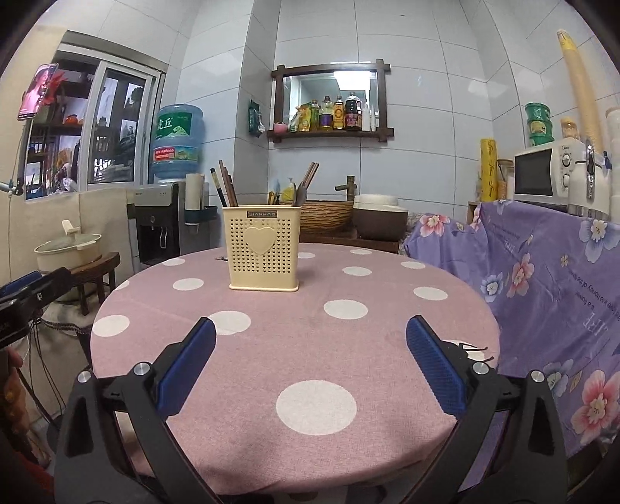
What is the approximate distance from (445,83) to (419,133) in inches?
17.97

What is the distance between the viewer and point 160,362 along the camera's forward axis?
66mm

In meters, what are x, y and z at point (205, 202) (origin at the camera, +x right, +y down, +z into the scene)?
(-0.565, -0.258, 1.176)

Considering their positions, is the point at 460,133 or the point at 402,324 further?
the point at 460,133

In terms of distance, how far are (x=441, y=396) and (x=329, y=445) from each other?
0.407 ft

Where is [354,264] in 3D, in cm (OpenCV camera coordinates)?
(11.4, 3.8, 62.0)

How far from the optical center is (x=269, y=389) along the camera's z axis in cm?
20.1

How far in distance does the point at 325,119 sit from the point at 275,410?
1.42 meters

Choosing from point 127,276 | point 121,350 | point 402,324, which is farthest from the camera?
point 127,276

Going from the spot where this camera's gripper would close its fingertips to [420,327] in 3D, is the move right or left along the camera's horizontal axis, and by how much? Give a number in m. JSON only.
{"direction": "right", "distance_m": 0.048}

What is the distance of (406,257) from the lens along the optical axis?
0.70 m

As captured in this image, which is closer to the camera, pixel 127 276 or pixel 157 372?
pixel 157 372

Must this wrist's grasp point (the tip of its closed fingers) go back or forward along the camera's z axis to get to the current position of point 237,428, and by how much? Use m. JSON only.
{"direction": "forward", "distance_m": 0.020}

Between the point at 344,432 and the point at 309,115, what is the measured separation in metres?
1.48

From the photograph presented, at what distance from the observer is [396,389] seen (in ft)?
0.65

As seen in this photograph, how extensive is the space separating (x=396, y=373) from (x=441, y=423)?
0.271 feet

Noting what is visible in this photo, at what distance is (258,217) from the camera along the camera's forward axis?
0.41 metres

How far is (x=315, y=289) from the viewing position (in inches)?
18.03

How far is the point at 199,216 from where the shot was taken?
1006mm

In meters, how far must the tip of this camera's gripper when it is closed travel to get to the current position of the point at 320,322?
0.22

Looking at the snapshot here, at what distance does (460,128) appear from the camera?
3.702 feet

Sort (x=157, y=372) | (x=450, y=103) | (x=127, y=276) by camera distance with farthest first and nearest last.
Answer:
(x=450, y=103) → (x=127, y=276) → (x=157, y=372)

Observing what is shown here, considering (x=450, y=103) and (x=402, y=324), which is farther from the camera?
(x=450, y=103)

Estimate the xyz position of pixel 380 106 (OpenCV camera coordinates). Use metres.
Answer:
(0.422, -0.867, 1.207)

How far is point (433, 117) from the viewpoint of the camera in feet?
3.81

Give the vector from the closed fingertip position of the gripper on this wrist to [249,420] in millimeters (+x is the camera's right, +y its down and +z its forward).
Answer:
(-53, 108, 31)

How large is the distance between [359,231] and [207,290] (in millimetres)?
721
